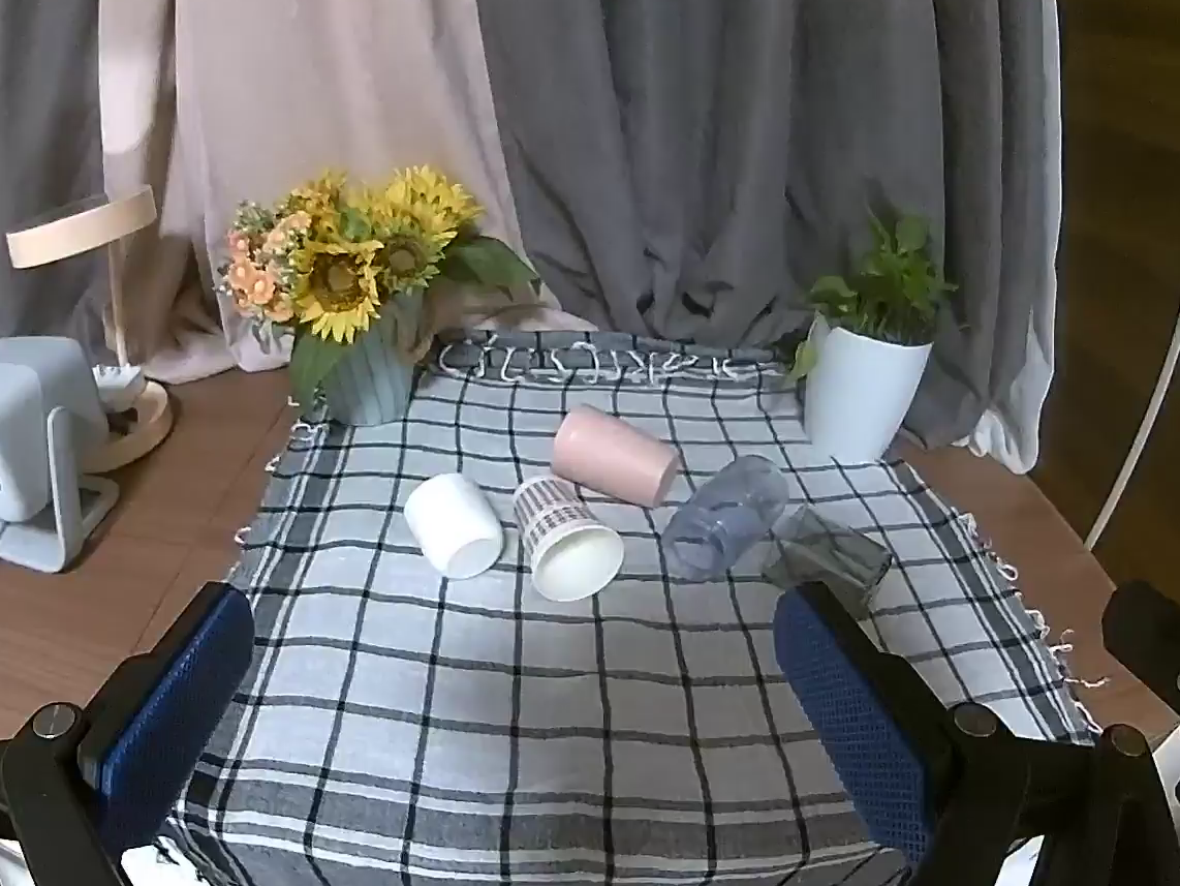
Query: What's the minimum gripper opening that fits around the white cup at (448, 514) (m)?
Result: around 0.064 m
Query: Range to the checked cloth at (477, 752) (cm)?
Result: around 36.6 cm
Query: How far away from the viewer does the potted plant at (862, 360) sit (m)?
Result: around 0.583 m
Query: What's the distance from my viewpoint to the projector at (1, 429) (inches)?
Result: around 15.4 in
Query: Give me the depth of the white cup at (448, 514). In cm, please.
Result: around 48.7 cm
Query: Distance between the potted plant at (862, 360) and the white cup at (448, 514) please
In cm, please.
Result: around 44.0 cm
